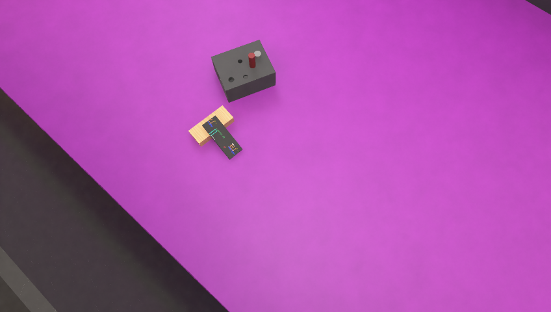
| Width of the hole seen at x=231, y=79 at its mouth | 1.4 centimetres |
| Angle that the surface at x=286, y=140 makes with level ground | 0 degrees |
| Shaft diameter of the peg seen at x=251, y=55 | 1.6 centimetres |
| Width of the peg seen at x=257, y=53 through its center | 1.7 centimetres |
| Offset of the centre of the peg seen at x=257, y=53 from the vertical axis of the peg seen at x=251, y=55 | 3.0 centimetres |
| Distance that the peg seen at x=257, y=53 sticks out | 1.0 centimetres |
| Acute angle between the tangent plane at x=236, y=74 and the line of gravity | 89 degrees |
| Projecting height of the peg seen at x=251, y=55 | 4.2 centimetres |
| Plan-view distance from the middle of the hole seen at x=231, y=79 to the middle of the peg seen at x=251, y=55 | 6.4 centimetres |
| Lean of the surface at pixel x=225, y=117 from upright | 89 degrees |
